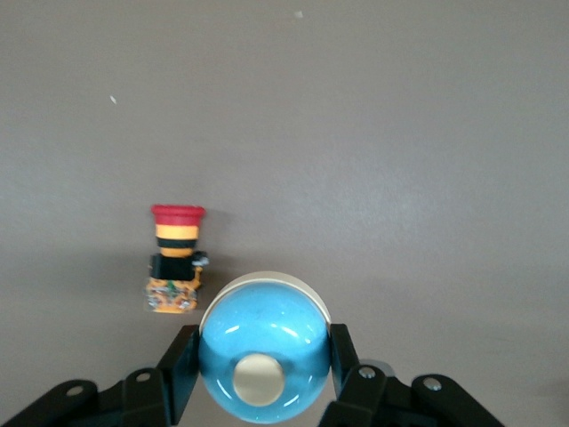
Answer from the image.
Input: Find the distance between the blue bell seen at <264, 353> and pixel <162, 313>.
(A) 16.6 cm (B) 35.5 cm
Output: A
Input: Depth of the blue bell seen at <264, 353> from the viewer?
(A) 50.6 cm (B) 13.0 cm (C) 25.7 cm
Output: B
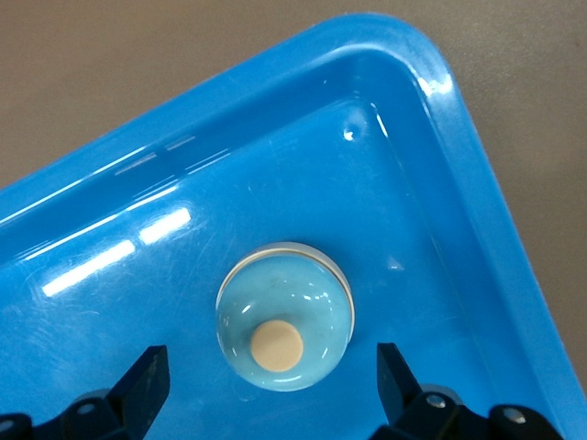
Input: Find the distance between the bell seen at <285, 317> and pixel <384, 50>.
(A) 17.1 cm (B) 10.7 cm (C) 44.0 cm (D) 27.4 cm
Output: B
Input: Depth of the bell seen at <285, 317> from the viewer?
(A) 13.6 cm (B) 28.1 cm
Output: A
